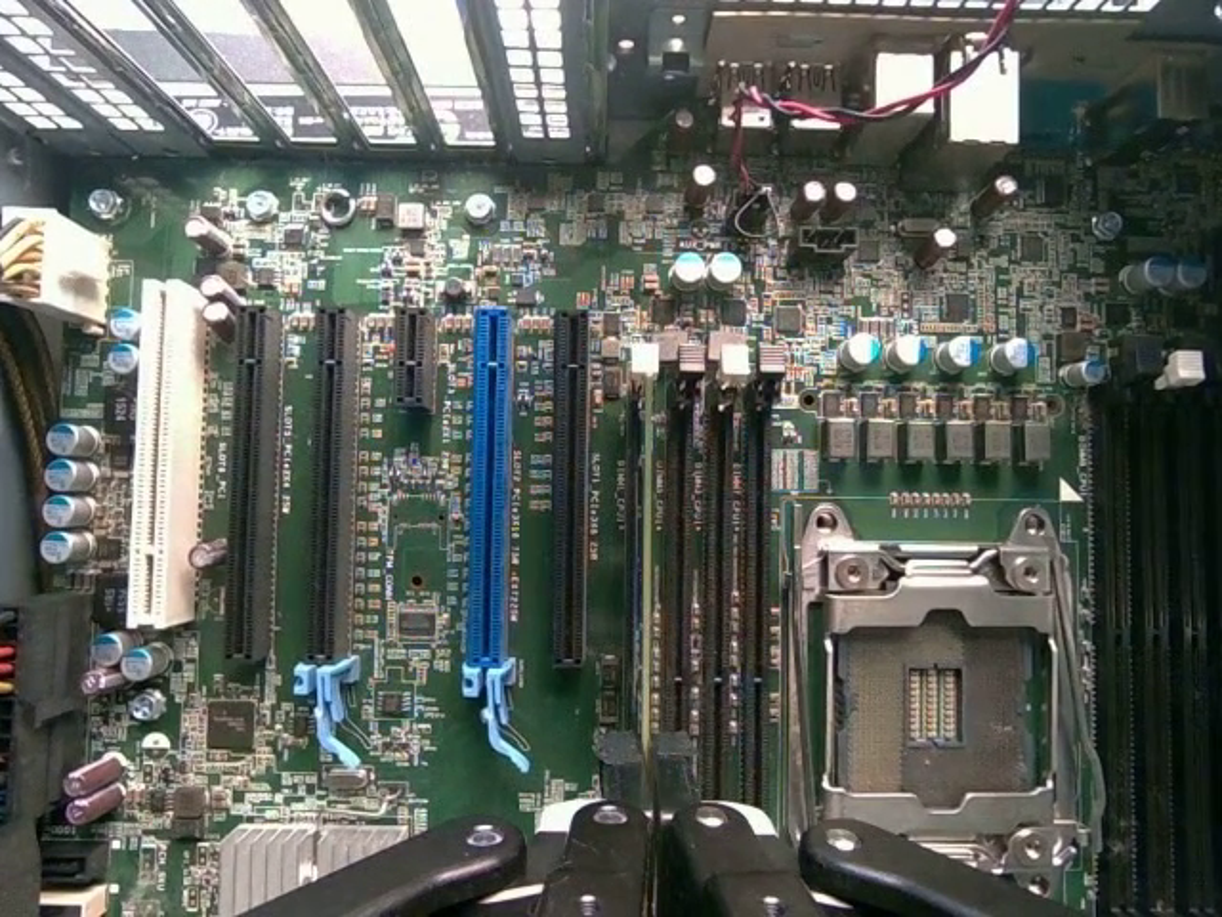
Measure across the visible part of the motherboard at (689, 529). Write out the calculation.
True size ~ 27.2 cm
Opposite edges: (49, 537), (1089, 525)
Size in pixels = sqrt((1089 - 49)**2 + (537 - 525)**2) = 1040 px
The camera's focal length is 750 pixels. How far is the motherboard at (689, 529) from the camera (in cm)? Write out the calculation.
Depth = focal length * true size / size in pixels = 750 * 27.2 / 1040 = 19.6 cm
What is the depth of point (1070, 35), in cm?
17.6
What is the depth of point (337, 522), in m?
0.19
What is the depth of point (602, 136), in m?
0.19
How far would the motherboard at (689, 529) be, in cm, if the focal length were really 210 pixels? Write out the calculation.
Depth = focal length * true size / size in pixels = 210 * 27.2 / 1040 = 5.5 cm
